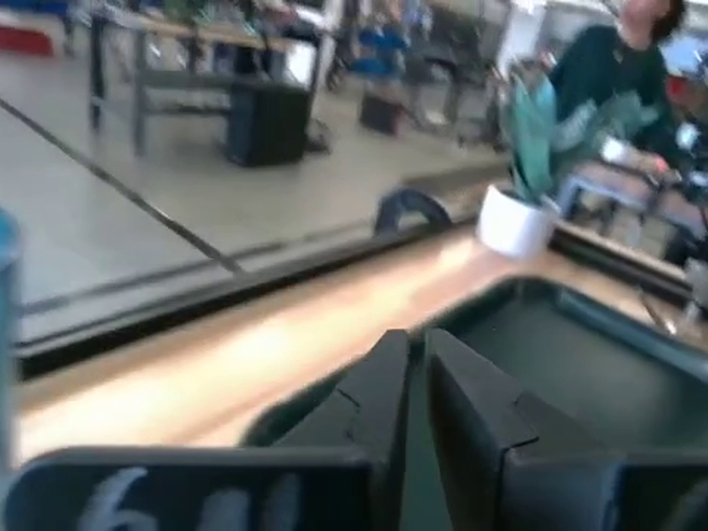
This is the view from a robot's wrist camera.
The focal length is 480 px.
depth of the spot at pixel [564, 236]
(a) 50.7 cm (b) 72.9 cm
(b) 72.9 cm
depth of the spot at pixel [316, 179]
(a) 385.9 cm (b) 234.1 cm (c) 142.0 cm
(a) 385.9 cm
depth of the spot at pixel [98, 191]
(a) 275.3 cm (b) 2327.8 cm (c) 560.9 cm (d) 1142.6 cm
(a) 275.3 cm
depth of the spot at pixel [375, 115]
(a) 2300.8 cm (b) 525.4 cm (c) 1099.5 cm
(b) 525.4 cm
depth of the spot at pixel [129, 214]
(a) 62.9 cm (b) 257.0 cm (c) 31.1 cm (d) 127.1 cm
(b) 257.0 cm
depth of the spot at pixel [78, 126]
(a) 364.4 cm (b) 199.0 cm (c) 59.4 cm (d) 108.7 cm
(a) 364.4 cm
